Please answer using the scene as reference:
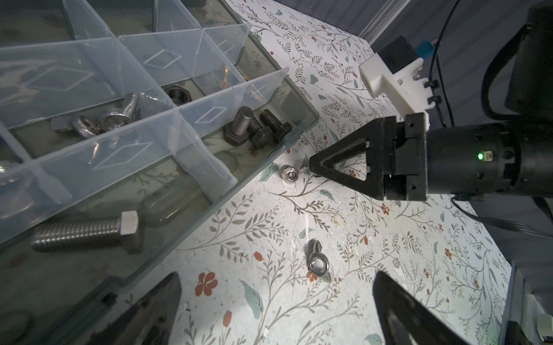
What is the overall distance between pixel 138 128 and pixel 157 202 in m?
0.062

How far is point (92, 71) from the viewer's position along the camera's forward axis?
136 millimetres

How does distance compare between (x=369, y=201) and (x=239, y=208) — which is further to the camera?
(x=369, y=201)

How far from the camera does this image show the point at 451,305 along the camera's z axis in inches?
11.33

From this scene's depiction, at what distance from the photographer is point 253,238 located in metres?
0.182

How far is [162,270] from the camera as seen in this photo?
0.457 feet

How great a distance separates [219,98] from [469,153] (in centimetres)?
20.3

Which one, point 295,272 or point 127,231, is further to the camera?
point 295,272

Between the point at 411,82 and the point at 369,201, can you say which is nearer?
the point at 411,82

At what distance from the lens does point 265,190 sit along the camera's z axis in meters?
0.210

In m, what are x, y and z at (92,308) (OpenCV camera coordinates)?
(-0.082, 0.057, 0.086)

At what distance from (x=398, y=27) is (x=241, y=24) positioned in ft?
2.083

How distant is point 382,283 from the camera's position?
0.288ft

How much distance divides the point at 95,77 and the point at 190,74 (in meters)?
0.088

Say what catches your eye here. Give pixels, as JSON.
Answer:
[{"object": "grey-green plastic organizer case", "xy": [209, 205]}]

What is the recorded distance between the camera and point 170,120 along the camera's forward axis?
13.2 cm

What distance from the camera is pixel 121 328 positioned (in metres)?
0.063

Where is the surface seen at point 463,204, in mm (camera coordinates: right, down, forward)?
(462, 75, 478)
